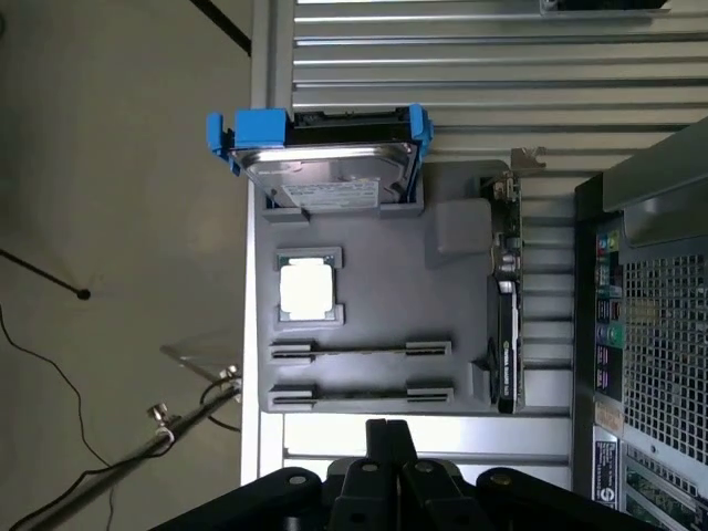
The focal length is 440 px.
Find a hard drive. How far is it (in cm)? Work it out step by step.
Position in the image: (315, 160)
Endpoints: (230, 162), (422, 157)
Span in the image = sqrt((422 - 230)^2 + (162 - 157)^2) = 192 px
Actual span: about 10.9 cm
Depth = focal length * actual span / span in the image = 440 * 10.9 / 192 = 25.0 cm
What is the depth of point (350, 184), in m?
0.276
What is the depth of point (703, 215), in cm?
23.2
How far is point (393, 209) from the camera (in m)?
0.334
